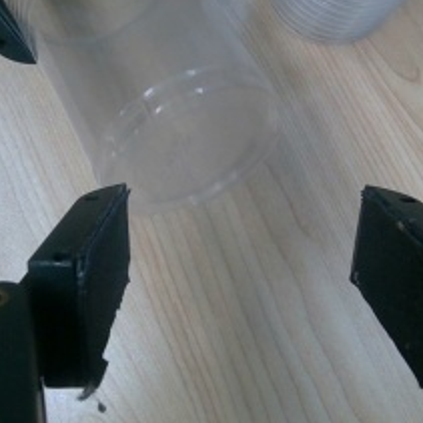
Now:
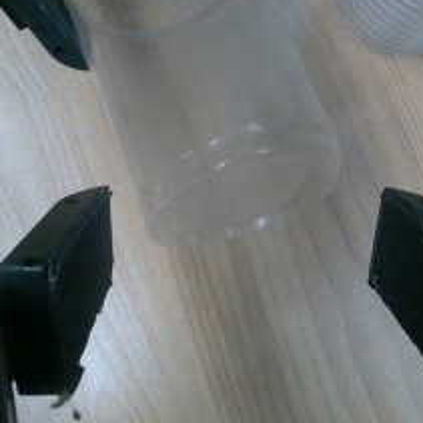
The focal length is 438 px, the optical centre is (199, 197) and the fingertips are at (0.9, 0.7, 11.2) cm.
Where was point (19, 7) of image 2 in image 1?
out of view
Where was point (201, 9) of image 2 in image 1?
[140, 7]
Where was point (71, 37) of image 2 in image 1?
[12, 29]
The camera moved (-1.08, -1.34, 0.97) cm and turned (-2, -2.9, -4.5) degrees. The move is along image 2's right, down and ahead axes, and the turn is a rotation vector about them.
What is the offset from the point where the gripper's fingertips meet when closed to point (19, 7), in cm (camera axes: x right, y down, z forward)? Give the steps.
In image 1: out of view, so can't triangulate
Depth ~ 11.4 cm
Right of the camera = (x - centre x) * depth / focal length = (19 - 199) * 11.4 / 438 = -4.7 cm
Down from the camera = (y - centre y) * depth / focal length = (7 - 197) * 11.4 / 438 = -4.9 cm
Offset = (right, down, depth) - fingertips = (-4.7, -4.9, 11.4) - (0.9, 0.7, 11.2) = (-5.6, -5.6, 0.2) cm
Between the fingers? no
